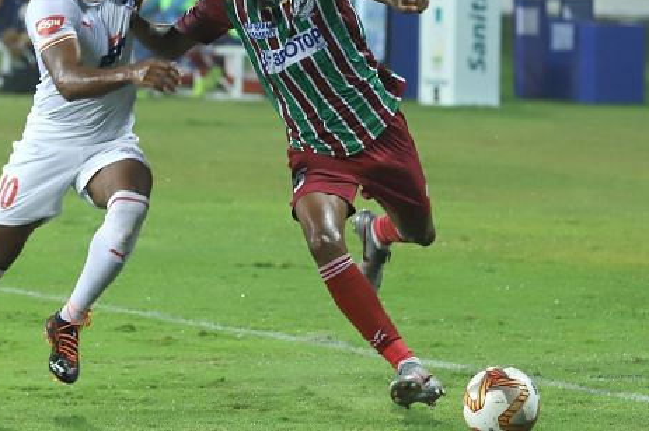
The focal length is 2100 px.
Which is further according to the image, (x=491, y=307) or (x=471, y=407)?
(x=491, y=307)

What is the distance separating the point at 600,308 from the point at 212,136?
32.6 ft

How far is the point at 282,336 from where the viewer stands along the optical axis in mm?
9088

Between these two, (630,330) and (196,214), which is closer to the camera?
(630,330)

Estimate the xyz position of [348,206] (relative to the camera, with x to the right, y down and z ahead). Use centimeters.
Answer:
(9, -3, 753)

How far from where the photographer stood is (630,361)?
8.48 m

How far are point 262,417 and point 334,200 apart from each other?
2.68 feet

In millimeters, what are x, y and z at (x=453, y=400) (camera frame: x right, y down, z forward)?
(465, 669, 7607)

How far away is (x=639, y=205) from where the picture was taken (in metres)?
14.5

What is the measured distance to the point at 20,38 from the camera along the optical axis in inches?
1013

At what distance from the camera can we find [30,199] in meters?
7.46

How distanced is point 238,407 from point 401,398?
0.70 meters

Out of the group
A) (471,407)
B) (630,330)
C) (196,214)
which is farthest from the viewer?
(196,214)

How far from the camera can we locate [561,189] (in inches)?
608

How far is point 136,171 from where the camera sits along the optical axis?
7.56 m

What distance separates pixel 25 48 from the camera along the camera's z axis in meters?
26.1

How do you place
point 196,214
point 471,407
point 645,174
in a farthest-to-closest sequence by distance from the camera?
point 645,174 → point 196,214 → point 471,407

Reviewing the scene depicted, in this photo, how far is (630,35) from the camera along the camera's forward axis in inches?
953

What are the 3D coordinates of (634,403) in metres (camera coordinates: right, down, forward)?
(1.10, 0.67, 7.54)

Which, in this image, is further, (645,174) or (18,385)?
(645,174)

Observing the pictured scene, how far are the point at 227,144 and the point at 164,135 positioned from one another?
110 centimetres

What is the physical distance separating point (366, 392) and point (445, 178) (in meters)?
8.46

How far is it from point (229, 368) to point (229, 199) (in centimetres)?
633
